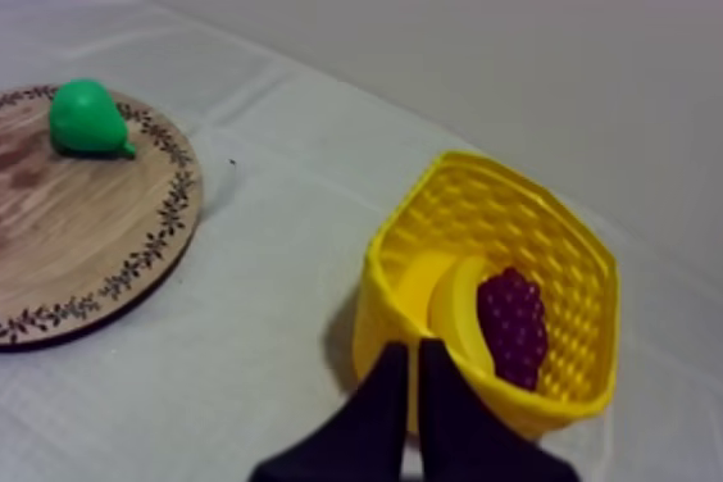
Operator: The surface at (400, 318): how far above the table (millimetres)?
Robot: about 103 mm
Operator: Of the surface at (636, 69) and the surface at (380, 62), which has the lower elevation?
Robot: the surface at (380, 62)
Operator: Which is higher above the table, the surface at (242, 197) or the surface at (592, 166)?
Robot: the surface at (592, 166)
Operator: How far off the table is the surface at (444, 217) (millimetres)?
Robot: about 43 mm
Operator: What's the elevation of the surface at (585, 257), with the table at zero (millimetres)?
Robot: about 81 mm
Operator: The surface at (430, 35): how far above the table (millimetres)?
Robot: about 106 mm
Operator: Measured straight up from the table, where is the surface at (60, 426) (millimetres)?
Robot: about 0 mm
